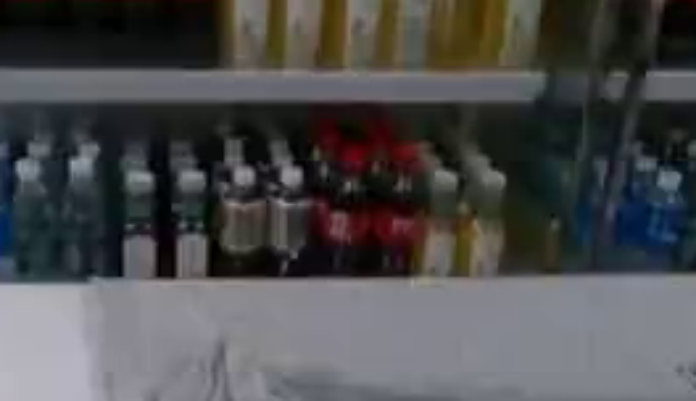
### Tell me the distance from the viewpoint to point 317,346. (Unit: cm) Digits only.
39.7

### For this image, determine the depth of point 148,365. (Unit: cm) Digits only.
36.7

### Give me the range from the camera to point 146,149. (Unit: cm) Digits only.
130.3

